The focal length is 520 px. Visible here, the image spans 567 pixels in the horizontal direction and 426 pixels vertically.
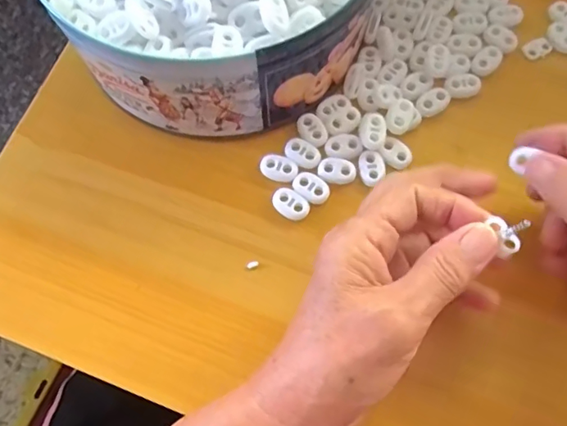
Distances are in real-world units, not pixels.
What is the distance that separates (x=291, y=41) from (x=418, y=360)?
0.588ft

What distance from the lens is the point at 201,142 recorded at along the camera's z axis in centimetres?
31.8

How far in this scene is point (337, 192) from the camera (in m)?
0.306

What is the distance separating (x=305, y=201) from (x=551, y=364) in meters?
0.158

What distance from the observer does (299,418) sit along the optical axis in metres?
0.214

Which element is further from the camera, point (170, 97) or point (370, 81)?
point (370, 81)

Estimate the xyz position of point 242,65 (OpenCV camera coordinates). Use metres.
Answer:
(-0.021, -0.073, 0.257)

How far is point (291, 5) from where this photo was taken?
266 millimetres

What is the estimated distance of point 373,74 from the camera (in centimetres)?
32.6

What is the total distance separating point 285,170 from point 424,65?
4.40 inches

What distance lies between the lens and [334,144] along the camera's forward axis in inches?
12.34

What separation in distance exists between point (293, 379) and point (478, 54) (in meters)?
0.238

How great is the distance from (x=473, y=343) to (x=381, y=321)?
96mm

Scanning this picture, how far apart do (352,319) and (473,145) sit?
0.157 m

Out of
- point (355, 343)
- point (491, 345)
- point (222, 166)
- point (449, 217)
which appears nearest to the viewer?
point (355, 343)

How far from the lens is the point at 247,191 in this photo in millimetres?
312

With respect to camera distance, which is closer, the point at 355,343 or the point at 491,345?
the point at 355,343

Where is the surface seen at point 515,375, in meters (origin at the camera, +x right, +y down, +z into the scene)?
(0.123, 0.086, 0.275)

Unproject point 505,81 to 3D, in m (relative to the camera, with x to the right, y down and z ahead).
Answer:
(0.141, -0.084, 0.328)

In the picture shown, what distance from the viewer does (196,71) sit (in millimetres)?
259

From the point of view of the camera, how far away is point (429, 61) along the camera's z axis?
1.056 ft

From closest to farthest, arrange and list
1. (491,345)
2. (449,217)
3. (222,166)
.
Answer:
(449,217) → (491,345) → (222,166)

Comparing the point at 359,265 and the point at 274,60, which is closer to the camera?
the point at 359,265
